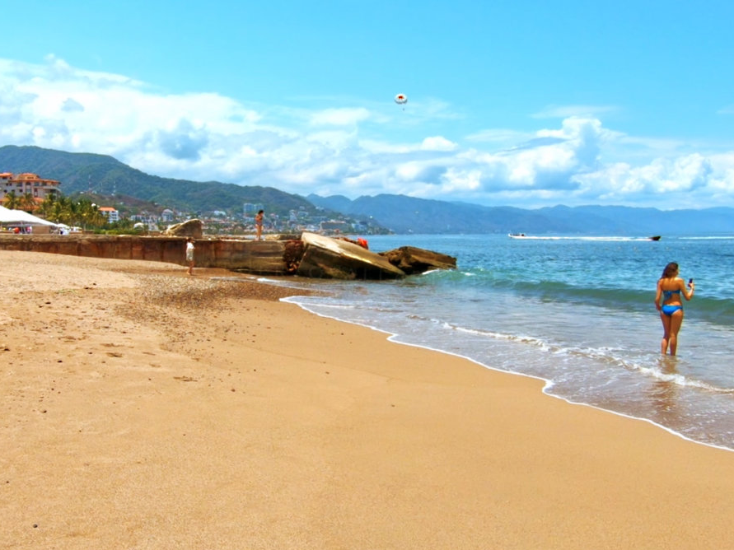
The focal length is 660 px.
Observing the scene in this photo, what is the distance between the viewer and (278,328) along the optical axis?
12364 millimetres

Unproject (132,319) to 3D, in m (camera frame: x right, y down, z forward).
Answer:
(-3.93, 0.75, 10.88)

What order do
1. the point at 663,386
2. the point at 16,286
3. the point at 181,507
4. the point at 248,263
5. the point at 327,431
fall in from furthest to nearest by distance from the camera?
the point at 248,263, the point at 16,286, the point at 663,386, the point at 327,431, the point at 181,507

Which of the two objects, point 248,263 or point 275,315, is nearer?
point 275,315

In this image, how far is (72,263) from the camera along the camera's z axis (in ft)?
74.2

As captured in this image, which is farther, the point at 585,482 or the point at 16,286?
the point at 16,286

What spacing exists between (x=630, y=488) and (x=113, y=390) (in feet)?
14.7

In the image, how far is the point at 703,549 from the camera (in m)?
3.87

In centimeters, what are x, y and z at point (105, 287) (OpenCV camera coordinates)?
(-633, 31, 1567)

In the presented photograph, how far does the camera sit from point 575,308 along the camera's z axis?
61.9 feet

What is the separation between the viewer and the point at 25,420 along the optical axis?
16.5ft

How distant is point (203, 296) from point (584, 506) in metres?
13.6

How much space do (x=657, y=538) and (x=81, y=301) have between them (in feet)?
36.6

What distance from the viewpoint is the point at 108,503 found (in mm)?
3754

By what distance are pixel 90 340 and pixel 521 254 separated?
68579 mm

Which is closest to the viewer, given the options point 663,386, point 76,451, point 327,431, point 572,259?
point 76,451

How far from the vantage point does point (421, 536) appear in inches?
147

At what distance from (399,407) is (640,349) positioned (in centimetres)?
654

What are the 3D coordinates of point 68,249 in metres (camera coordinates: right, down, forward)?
(-12.69, -1.09, 27.54)

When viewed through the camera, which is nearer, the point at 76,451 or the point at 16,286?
the point at 76,451

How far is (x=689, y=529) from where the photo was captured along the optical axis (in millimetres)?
4147

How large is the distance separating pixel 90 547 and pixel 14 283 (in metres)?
12.3

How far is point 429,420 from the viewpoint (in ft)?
20.8
